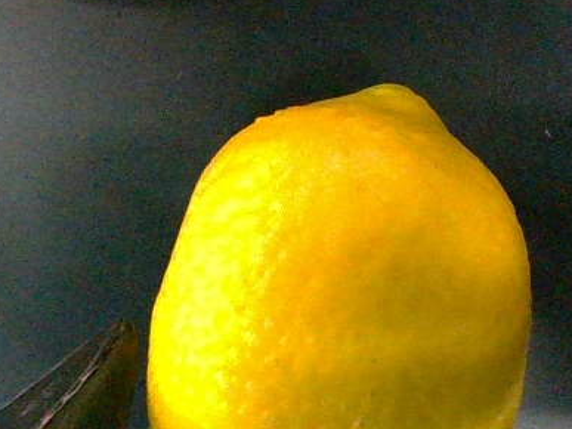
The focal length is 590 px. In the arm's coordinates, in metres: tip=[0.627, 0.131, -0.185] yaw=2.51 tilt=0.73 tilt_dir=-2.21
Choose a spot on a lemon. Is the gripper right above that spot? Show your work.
Lemon: at (339, 323)
Spot straight below the gripper: (370, 343)
Error right in the image: about -0.007 m
Error up in the image: about 0.002 m
Image right, in the arm's axes = (cos(yaw), sin(yaw)) = (cos(2.51), sin(2.51)) = (-0.807, 0.590)
Image up, in the arm's axes = (-sin(yaw), cos(yaw)) = (-0.590, -0.807)
Move = error right * image right + error up * image up = -0.007 * (-0.807, 0.590) + 0.002 * (-0.590, -0.807) = (0.004, -0.006) m
New position = tip + move = (0.627, 0.131) + (0.004, -0.006) = (0.631, 0.125) m
Distance to move = sqrt(0.004^2 + (-0.006)^2) = 0.007 m
Lined up (within 0.02 m)? 0.007 < 0.02, so yes
